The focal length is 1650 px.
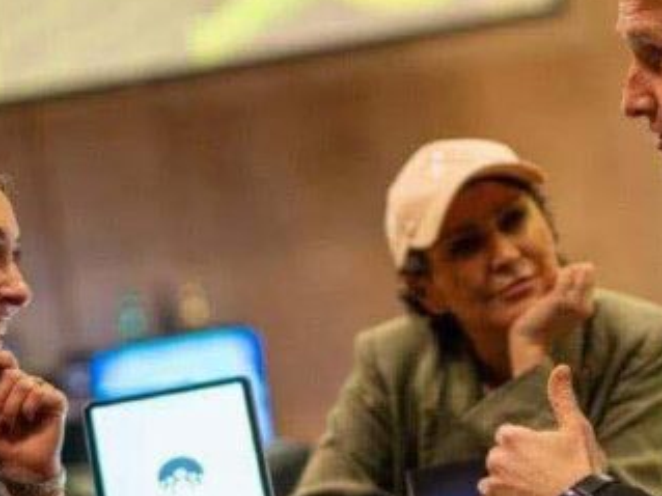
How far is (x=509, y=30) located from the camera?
21.7ft

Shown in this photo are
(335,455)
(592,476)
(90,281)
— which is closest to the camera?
(592,476)

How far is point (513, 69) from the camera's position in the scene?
665 cm

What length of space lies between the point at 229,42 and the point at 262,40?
13 cm

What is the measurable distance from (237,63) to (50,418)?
451cm

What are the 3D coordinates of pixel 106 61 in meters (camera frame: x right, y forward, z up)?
(-0.84, 6.18, 0.70)

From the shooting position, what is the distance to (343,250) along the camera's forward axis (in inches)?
260

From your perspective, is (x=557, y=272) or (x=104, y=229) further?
(x=104, y=229)

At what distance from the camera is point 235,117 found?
6499 millimetres

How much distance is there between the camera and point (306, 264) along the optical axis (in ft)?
21.6

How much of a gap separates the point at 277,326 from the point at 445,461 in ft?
14.2

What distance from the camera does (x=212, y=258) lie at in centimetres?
653

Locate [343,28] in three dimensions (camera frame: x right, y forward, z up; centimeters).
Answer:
(4, 629, 83)

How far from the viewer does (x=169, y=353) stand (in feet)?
17.2

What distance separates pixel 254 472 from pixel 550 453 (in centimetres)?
46

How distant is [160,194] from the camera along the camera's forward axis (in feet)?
21.3

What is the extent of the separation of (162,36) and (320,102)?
0.71 metres

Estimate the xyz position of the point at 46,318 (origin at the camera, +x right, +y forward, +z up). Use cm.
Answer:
(-112, 642, -28)

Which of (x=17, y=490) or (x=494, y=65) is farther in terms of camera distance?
(x=494, y=65)

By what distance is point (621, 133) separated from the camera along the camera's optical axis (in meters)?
6.74

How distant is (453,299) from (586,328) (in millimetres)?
195

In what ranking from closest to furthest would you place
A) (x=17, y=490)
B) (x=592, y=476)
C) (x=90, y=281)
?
1. (x=592, y=476)
2. (x=17, y=490)
3. (x=90, y=281)

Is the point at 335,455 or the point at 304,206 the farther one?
the point at 304,206
